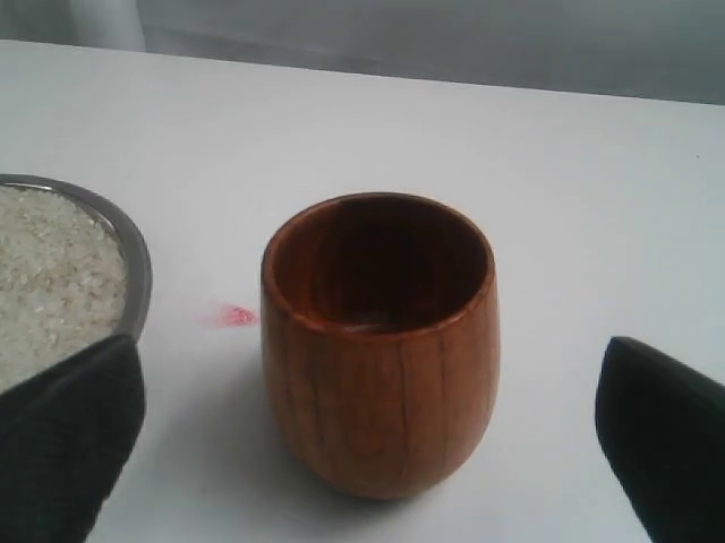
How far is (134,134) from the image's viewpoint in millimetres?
402

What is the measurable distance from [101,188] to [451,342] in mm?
281

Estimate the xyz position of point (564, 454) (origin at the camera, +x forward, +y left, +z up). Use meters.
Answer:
(0.198, -0.071, -0.072)

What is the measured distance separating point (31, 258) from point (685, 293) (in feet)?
0.961

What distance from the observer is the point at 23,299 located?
0.223 metres

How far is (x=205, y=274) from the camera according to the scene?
0.278 metres

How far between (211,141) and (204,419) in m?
0.232

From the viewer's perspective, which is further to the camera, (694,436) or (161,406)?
(161,406)

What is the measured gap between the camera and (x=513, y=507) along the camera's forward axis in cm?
18.3

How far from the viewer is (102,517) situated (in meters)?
0.182

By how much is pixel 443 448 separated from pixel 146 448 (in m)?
0.111

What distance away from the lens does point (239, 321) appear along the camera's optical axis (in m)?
0.251

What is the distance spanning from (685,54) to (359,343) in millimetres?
496

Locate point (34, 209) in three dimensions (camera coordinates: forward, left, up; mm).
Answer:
(258, 150, 18)

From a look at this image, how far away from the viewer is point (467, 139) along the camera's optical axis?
38.9cm

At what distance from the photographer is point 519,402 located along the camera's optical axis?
216 mm

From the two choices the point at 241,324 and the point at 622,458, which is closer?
the point at 622,458

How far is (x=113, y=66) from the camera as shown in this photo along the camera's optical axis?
1.671 feet

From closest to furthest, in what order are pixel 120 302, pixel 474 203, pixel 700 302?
pixel 120 302 < pixel 700 302 < pixel 474 203

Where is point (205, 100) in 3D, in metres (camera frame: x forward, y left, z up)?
(0.448, 0.124, 0.119)

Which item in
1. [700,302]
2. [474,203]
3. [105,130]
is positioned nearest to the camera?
[700,302]

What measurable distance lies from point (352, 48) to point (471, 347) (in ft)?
1.711

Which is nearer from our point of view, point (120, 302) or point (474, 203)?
point (120, 302)
